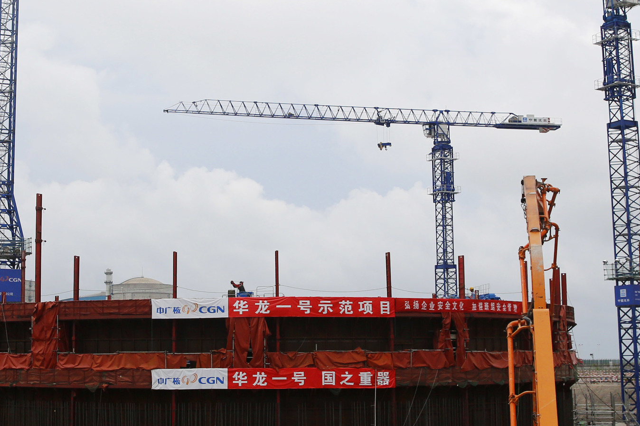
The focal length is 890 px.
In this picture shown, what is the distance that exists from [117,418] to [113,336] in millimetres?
3506

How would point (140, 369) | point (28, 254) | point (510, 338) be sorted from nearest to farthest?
point (510, 338), point (140, 369), point (28, 254)

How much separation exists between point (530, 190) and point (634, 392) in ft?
178

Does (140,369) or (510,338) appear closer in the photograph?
(510,338)

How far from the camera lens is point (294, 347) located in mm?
36221

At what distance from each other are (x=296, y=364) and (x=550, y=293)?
48.3 ft

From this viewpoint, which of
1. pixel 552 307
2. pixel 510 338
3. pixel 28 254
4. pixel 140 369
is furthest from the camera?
pixel 28 254

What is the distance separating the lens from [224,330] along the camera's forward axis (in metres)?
36.2

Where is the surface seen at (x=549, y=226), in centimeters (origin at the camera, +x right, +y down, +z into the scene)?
(426, 28, 1722)

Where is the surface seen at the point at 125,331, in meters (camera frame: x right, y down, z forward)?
(-8.26, 5.04, 36.70)

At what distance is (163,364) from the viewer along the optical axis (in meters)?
34.3

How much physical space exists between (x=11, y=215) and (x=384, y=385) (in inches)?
1567

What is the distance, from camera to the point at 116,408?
116 feet

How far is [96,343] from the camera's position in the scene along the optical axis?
121 feet

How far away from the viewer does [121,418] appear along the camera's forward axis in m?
35.1

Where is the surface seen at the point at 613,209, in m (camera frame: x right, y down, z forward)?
(21.17, -0.21, 67.24)

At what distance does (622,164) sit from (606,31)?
433 inches

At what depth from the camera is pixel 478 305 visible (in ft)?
128

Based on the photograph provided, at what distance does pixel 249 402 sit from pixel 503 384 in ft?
37.3

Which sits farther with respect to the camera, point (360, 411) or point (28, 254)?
point (28, 254)

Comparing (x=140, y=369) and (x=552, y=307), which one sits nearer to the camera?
(x=140, y=369)

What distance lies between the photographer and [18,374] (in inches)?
1429

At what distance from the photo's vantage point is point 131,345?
36.7 m
